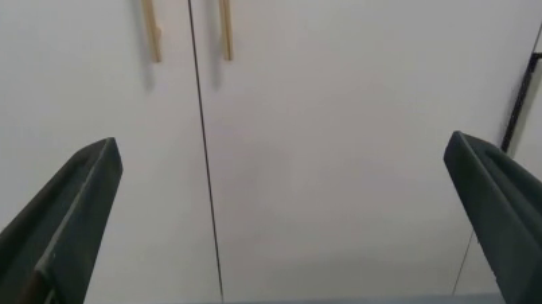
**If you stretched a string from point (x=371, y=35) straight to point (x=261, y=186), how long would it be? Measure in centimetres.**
My estimate is 24.3 cm.

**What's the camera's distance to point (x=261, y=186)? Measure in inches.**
Its depth is about 24.1 in.

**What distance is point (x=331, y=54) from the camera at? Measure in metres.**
It's 0.516 m away.

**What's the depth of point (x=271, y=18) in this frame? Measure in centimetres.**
About 48.9 cm from the camera.

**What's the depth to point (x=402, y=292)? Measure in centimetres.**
Somewhere near 74.8 cm.

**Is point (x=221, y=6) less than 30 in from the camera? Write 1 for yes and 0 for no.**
1

